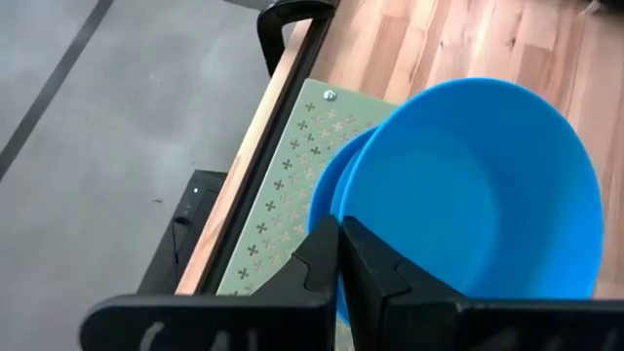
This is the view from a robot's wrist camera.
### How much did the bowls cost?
Can't tell from the photo.

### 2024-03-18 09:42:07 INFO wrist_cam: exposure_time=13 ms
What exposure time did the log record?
13 ms

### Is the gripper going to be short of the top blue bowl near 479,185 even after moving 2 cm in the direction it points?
Yes.

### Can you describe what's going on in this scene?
A black gripper reaches in from the bottom of the view, over a stack of blue bowls near the edge of a wooden table. A pale green plate with cross-shaped holes lies beneath the bowls. Beyond the table's edge is a grey floor with a dark line across it.

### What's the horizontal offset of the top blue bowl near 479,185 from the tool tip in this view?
7 cm right.

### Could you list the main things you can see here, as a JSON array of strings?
["stacked blue bowls", "pale green plate with cross-shaped holes", "wooden tabletop", "black gripper", "grey floor"]

